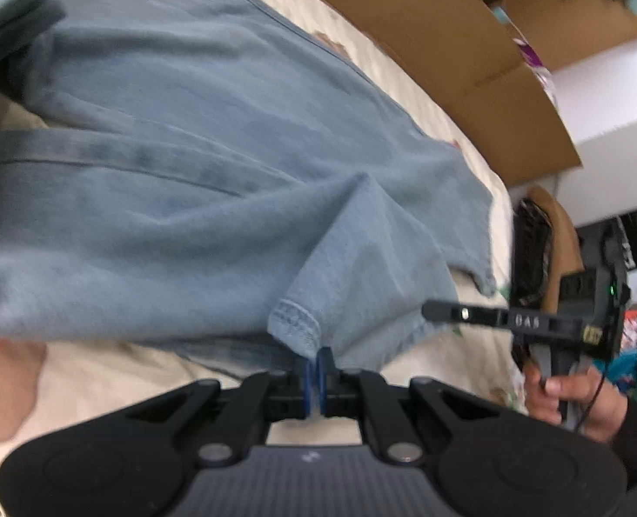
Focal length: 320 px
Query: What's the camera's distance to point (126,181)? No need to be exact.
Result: 18 centimeters.
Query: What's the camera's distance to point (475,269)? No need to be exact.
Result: 44 centimeters.
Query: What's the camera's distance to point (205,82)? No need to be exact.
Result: 25 centimeters.
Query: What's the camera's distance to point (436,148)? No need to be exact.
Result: 45 centimeters.
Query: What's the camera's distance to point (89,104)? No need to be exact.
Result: 17 centimeters.
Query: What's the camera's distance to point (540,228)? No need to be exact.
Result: 51 centimeters.
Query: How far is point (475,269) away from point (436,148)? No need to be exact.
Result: 20 centimeters.
